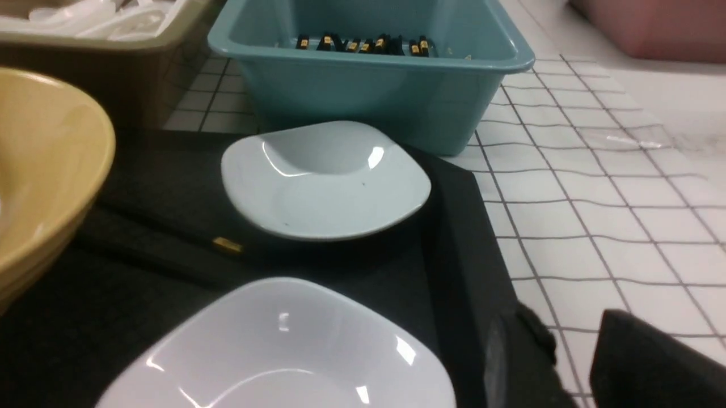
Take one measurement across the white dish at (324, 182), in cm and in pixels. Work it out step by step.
Physical size ≈ 12.9 cm
Edge pixels: (230, 200), (418, 166)
Size in the image = √((418 - 230)² + (200 - 166)²) = 191 px
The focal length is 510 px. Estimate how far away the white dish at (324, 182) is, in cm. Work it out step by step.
Distance = focal length × physical size / size in the image = 510 × 12.9 / 191 = 34.4 cm
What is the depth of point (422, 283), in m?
0.311
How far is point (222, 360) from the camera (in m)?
0.241
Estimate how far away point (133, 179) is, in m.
0.369
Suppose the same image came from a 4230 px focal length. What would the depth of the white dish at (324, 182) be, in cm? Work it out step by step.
Distance = focal length × physical size / size in the image = 4230 × 12.9 / 191 = 285.7 cm
